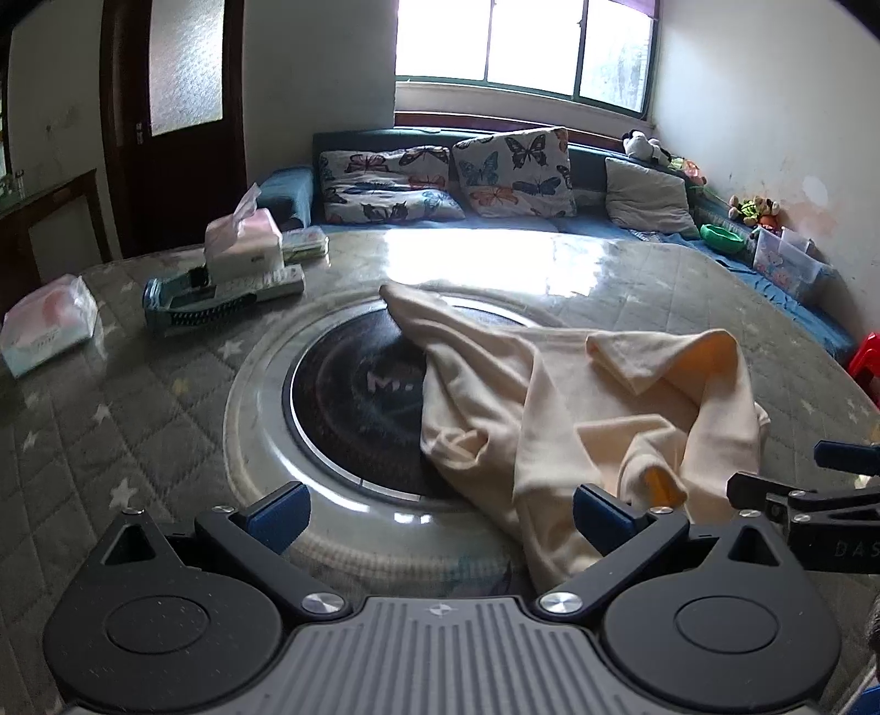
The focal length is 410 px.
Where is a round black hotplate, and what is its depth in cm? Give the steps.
Position in the image: (358, 396)
Edge pixels: (292, 433), (422, 403)
Span in pixels = √((422 − 292)² + (433 − 403)²) = 133 px
Physical span ≈ 9.5 cm
Distance from the camera = focal length × physical span / span in pixels = 410 × 9.5 / 133 = 29.3 cm
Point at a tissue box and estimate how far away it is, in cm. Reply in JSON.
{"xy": [242, 242], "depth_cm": 38.8}
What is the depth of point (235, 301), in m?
0.361
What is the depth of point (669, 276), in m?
0.535
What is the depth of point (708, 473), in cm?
21.0
